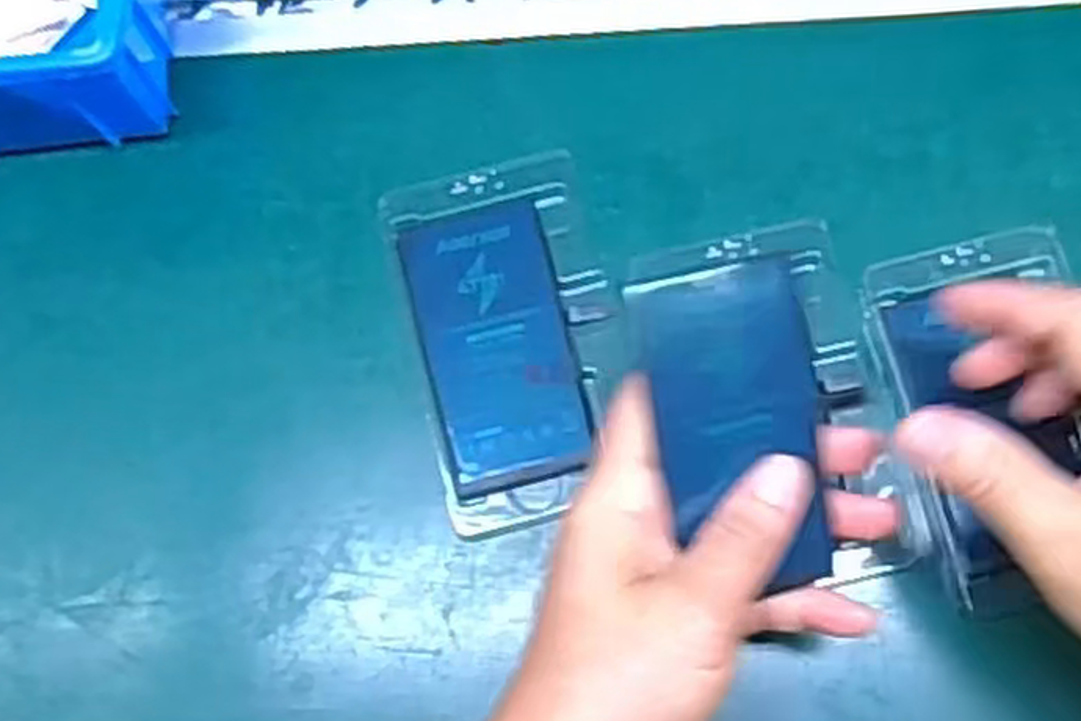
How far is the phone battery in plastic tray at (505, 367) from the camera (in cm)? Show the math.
Endpoints: (464, 207), (530, 486)
True span ≈ 10.2 cm
Span in pixels = sqrt((530 - 464)^2 + (486 - 207)^2) = 287 px
Focal length ≈ 1160 px
Distance from the camera = focal length * true span / span in pixels = 1160 * 10.2 / 287 = 41.2 cm
